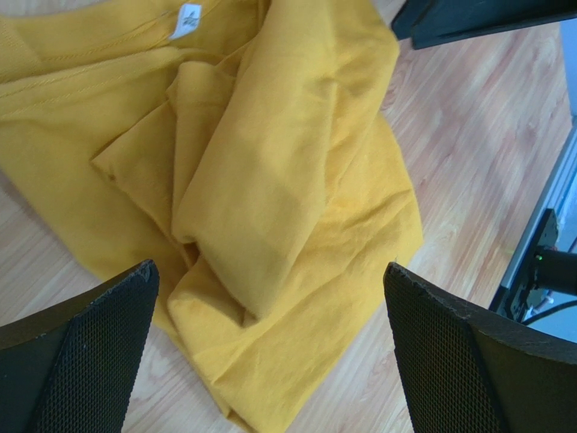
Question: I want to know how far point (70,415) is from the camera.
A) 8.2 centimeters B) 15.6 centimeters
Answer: A) 8.2 centimeters

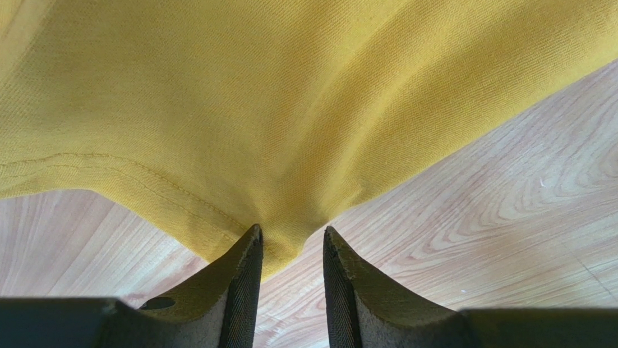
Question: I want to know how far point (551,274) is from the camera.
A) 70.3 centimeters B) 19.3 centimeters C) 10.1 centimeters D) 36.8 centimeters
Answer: B) 19.3 centimeters

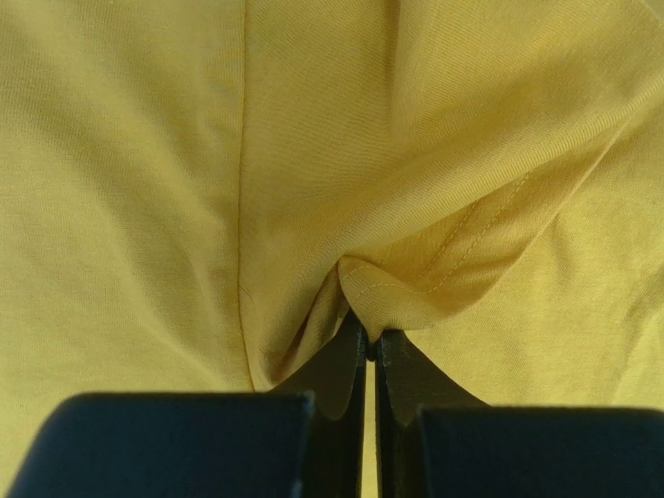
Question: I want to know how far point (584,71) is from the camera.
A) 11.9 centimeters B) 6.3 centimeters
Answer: A) 11.9 centimeters

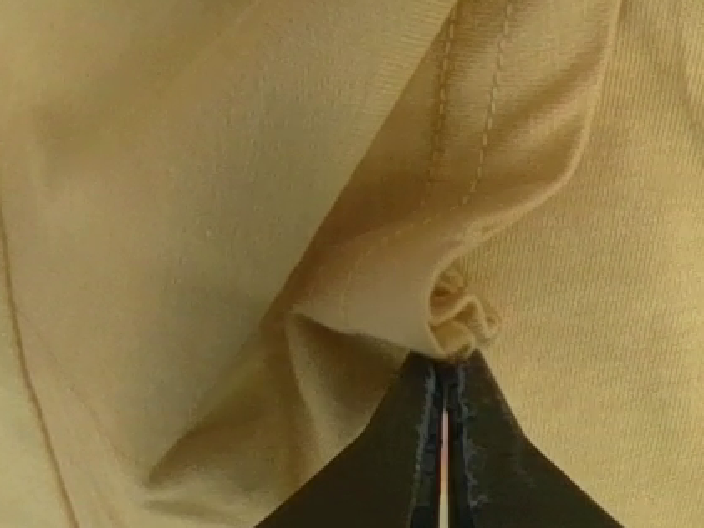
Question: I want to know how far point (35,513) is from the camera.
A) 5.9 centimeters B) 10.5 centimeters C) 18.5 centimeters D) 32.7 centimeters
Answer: C) 18.5 centimeters

